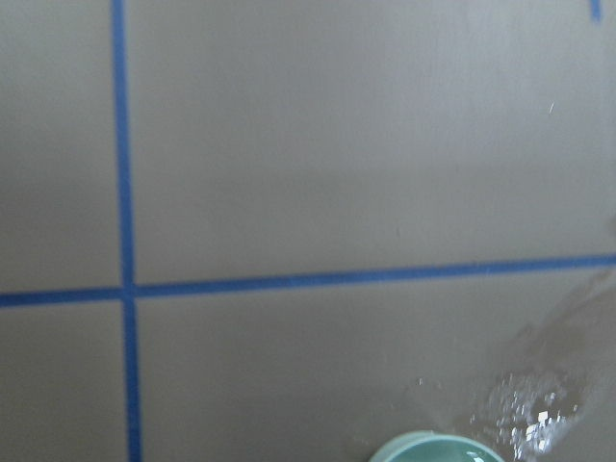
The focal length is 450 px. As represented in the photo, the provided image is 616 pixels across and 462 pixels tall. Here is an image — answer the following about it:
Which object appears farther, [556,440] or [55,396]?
[556,440]

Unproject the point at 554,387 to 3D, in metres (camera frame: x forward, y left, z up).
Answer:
(0.384, -0.212, -0.132)

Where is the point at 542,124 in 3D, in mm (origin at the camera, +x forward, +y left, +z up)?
(419, -219, 102)

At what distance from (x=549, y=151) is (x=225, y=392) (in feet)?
1.173

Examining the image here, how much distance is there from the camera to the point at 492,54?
1.387 feet

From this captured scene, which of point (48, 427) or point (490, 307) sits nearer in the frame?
point (48, 427)

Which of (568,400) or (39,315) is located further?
(568,400)

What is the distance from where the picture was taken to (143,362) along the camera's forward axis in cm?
34.7

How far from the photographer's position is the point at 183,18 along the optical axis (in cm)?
38.6

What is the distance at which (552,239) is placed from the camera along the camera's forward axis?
1.327ft

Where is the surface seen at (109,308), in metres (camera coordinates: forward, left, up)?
(0.349, 0.155, -0.058)

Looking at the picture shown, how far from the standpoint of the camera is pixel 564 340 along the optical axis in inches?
15.44

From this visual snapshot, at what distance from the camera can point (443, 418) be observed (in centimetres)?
36.9

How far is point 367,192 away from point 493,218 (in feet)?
0.382

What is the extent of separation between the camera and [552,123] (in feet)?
1.379

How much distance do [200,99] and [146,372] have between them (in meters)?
0.226

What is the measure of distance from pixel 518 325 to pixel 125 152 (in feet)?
1.194

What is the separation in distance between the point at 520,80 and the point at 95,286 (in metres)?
0.418

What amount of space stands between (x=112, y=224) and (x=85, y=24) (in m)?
0.172

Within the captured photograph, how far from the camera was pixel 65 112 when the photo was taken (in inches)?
14.37

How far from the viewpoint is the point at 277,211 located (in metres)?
0.378
